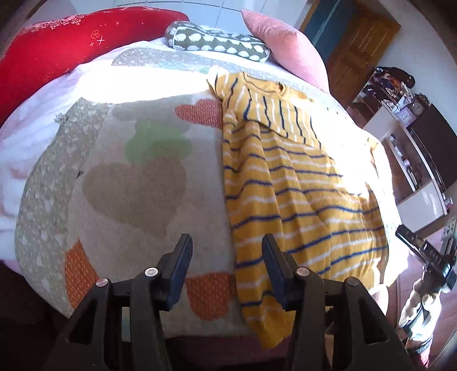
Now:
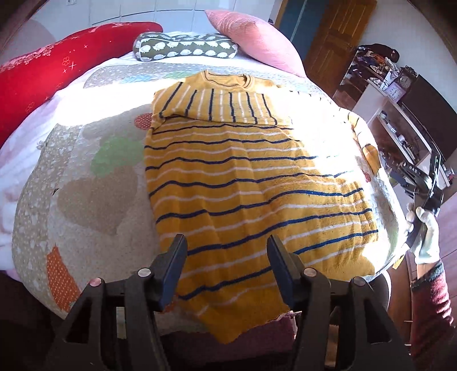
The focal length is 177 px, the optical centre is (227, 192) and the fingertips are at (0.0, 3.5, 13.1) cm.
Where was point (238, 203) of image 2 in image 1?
[294, 211]
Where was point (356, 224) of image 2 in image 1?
[374, 240]
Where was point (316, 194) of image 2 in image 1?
[347, 210]
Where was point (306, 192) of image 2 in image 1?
[342, 208]
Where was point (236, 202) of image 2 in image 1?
[292, 211]
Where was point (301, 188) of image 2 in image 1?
[339, 203]
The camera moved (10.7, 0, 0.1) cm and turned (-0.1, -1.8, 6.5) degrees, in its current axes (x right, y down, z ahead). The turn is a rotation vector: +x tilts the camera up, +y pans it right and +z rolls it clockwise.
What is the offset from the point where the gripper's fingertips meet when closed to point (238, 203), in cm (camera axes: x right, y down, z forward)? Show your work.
Match in image 1: (294, 211)
Lens distortion: too large to triangulate
Depth ≈ 20.9 cm
Right of the camera = (x - centre x) * depth / focal length = (238 - 227) * 20.9 / 177 = 1.3 cm
Down from the camera = (y - centre y) * depth / focal length = (203 - 192) * 20.9 / 177 = 1.3 cm
Offset = (right, down, depth) - fingertips = (1.3, 1.3, 20.9) - (0.0, 3.5, 13.1) = (1.3, -2.2, 7.8) cm
Would the fingertips close on that exact spot? no
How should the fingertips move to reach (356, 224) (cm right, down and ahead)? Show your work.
Match in image 1: (374, 240)
Lens distortion: too large to triangulate
Depth ≈ 22.1 cm
Right of the camera ≈ 20.4 cm
Down from the camera ≈ 5.0 cm
Offset = (right, down, depth) - fingertips = (20.4, 5.0, 22.1) - (0.0, 3.5, 13.1) = (20.4, 1.5, 9.0) cm
Would the fingertips close on that exact spot? no
